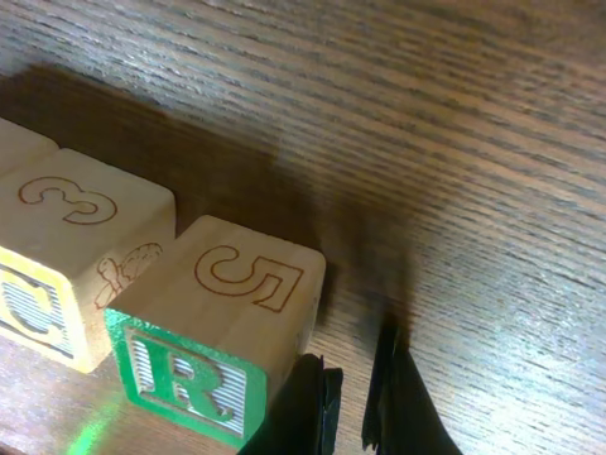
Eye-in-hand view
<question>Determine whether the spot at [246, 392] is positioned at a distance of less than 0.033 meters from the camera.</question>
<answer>no</answer>
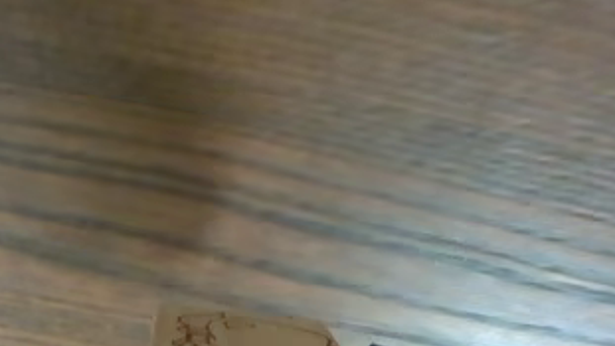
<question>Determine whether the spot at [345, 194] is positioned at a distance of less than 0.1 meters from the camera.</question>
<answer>no</answer>
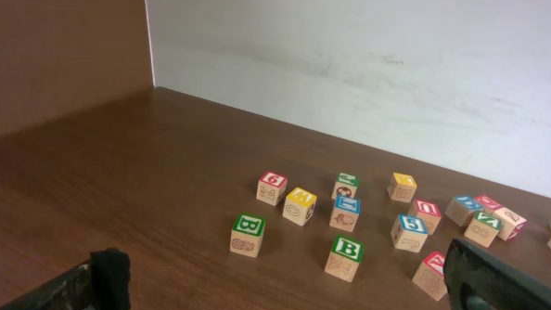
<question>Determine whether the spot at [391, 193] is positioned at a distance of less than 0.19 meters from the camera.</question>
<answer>no</answer>
